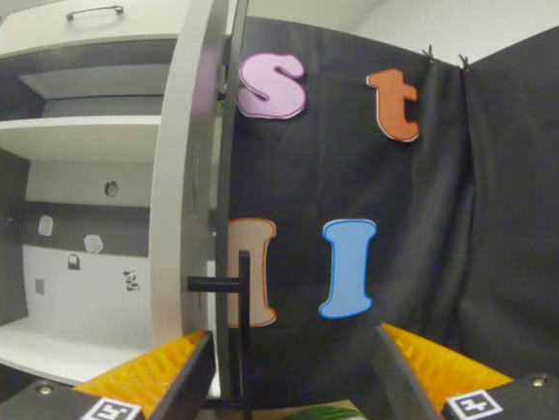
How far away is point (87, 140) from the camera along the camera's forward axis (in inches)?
18.27

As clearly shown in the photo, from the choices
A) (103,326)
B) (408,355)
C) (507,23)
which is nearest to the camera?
(408,355)

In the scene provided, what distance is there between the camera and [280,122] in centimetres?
84.1

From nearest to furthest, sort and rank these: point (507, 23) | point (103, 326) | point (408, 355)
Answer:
point (408, 355), point (103, 326), point (507, 23)

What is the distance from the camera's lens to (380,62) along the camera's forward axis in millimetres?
937

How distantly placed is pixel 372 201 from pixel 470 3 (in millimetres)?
1290

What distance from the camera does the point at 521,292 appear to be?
25.81 inches

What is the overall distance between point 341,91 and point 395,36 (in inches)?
47.79

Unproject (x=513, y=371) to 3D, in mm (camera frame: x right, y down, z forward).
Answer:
(654, 526, 587)

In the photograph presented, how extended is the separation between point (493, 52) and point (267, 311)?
4.445 ft

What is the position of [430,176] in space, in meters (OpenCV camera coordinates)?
(0.474, -0.118, 0.897)

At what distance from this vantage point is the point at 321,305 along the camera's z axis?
804mm

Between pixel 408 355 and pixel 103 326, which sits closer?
pixel 408 355

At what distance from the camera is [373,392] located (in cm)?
80.2

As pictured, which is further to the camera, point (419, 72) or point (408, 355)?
point (419, 72)

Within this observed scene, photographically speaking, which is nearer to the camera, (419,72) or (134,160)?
(134,160)

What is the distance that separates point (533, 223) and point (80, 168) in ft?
3.947

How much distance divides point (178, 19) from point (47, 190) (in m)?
0.558

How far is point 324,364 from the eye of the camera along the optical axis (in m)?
0.791

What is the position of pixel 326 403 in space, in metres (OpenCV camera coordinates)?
(0.137, 0.672, 0.780)

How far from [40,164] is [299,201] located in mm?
705

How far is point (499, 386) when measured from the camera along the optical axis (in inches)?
2.75

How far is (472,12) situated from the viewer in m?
0.984
